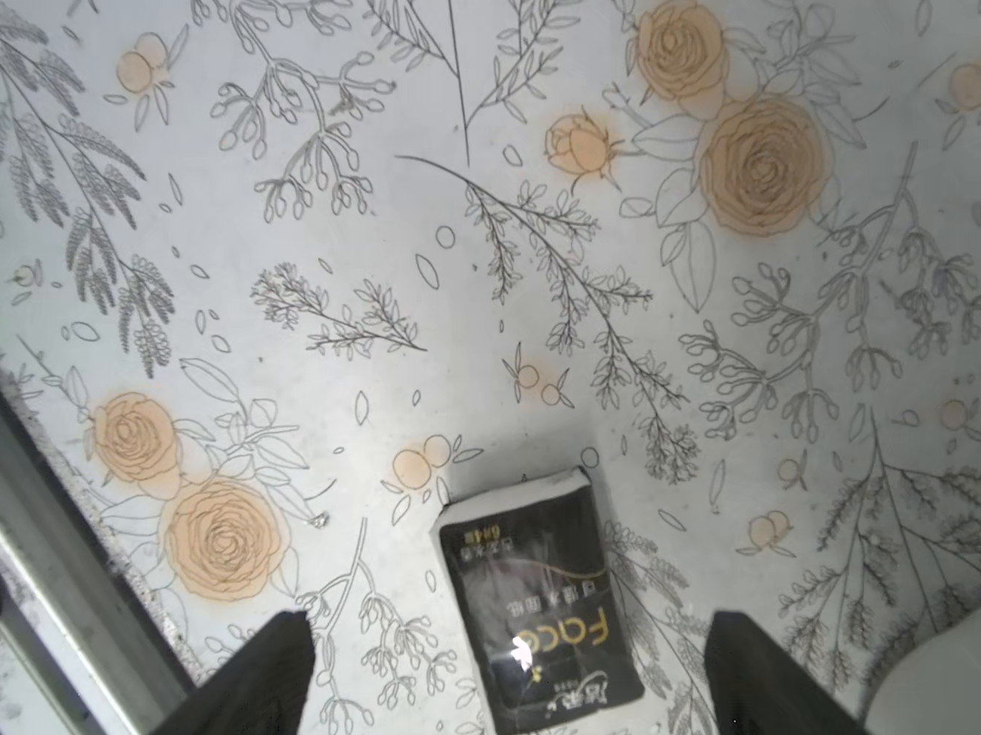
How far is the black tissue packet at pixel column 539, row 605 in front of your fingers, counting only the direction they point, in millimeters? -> 32mm
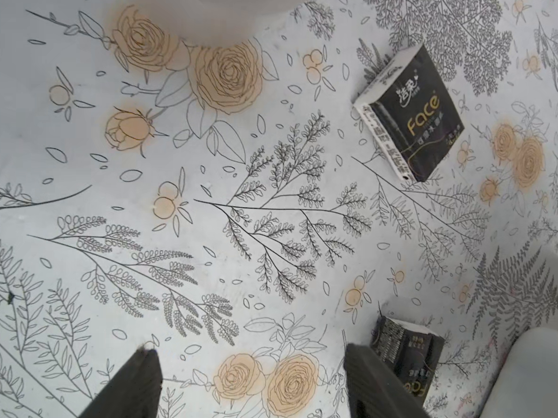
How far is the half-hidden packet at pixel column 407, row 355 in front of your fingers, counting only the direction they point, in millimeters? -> 73mm
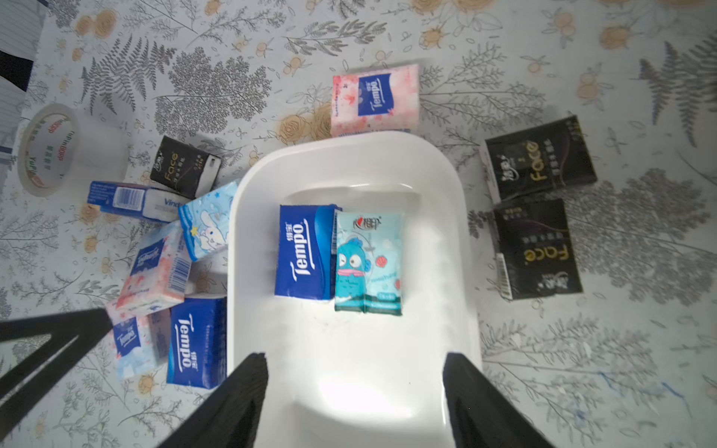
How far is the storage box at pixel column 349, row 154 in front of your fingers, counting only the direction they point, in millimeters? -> 125mm
